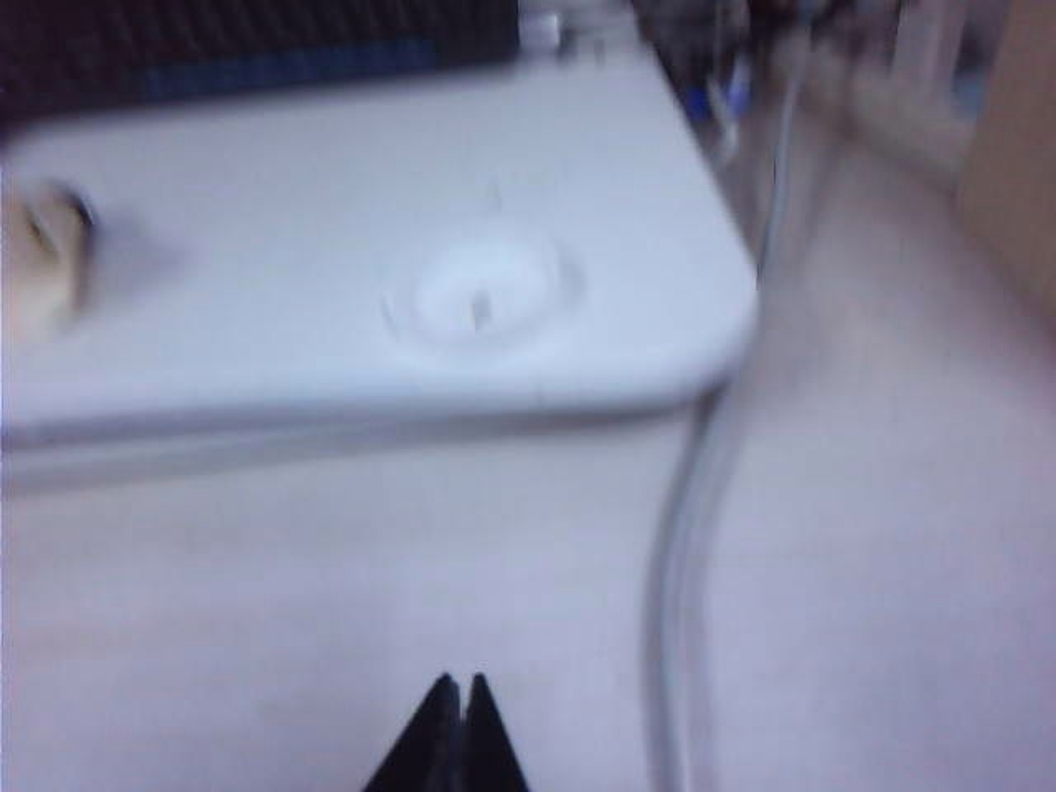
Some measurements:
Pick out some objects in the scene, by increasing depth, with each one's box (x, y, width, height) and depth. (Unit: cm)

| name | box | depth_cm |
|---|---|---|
| white cable | [647, 33, 163, 759] | 28.6 |
| beige object | [2, 188, 85, 157] | 32.4 |
| beige object | [959, 0, 97, 315] | 35.2 |
| white cable | [706, 73, 33, 95] | 45.3 |
| black keyboard | [0, 0, 518, 120] | 47.2 |

